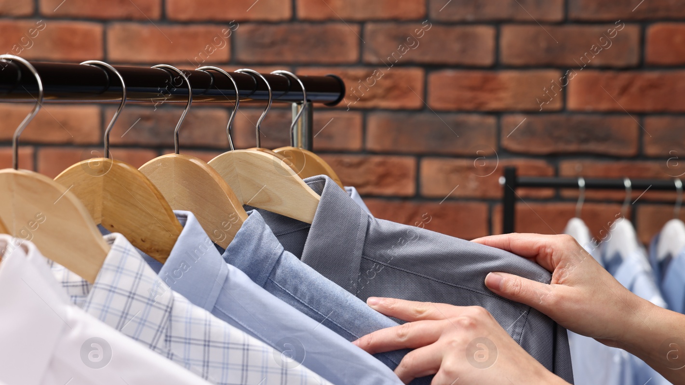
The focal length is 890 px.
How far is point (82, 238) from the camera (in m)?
0.945
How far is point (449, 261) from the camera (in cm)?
114.0
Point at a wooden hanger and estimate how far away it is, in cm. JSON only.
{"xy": [123, 196], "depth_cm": 102.4}
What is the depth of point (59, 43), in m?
2.090
